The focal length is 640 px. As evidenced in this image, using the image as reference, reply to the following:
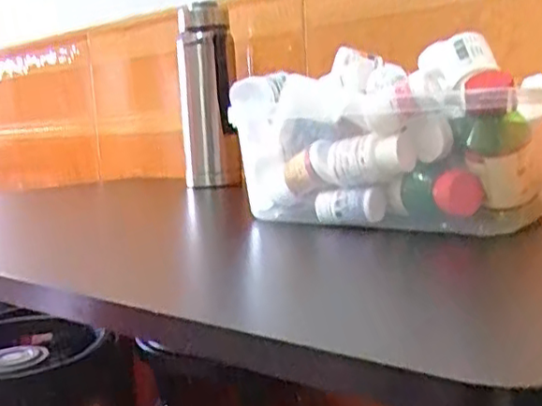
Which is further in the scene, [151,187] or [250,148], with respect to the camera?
[151,187]

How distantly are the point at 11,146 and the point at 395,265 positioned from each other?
1204 millimetres

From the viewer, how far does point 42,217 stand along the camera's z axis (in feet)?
3.242

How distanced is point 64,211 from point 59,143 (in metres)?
0.391

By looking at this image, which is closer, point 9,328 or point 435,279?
point 435,279

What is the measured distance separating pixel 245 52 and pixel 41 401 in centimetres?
52.0

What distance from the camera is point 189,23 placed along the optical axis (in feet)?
2.607

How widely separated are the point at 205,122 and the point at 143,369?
0.349 metres

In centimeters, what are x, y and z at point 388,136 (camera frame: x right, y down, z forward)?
(7.9, -4.5, 43.5)

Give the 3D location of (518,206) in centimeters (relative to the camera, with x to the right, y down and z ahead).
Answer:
(16.1, 0.2, 42.2)

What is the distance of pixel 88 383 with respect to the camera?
2.254ft

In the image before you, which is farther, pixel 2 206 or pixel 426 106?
pixel 2 206

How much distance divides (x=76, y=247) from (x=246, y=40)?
46.7 cm

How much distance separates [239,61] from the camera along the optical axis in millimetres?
883

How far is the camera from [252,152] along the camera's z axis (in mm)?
539

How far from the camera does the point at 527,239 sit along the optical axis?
18.31 inches

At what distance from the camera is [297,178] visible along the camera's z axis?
1.586 feet

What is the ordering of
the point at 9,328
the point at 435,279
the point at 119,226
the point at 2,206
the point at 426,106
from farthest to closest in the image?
the point at 119,226 > the point at 2,206 > the point at 9,328 > the point at 435,279 > the point at 426,106

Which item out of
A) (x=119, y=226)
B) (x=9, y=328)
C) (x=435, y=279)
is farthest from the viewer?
(x=119, y=226)

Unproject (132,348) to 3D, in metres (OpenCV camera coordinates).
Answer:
(-0.146, 0.154, 0.676)

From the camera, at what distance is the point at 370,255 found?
475mm

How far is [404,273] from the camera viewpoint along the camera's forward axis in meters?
0.471

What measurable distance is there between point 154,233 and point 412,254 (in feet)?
2.452
